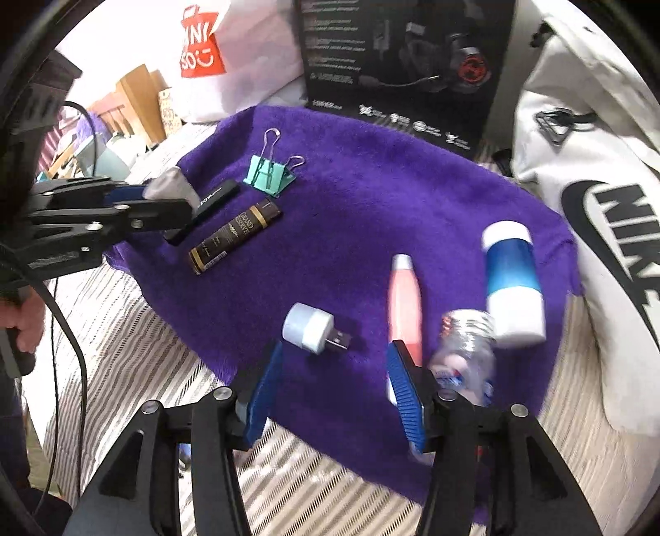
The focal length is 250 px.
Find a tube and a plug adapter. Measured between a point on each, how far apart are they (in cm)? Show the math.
Tube: pixel (404, 301), depth ≈ 13.7 cm
Plug adapter: pixel (312, 328), depth ≈ 12.6 cm
Gap in the image plane ≈ 5.2 cm
Depth gap = 13.7 - 12.6 = 1.1 cm
Total distance = sqrt(gap in the image plane^2 + depth gap^2) = sqrt(5.2^2 + 1.1^2) = 5.3 cm
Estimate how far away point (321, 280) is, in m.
0.160
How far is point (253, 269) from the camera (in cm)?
16.7
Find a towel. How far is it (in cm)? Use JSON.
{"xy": [371, 198], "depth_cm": 18.7}
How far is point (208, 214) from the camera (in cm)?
19.0
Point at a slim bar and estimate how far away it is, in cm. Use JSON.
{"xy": [235, 236], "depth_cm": 17.0}
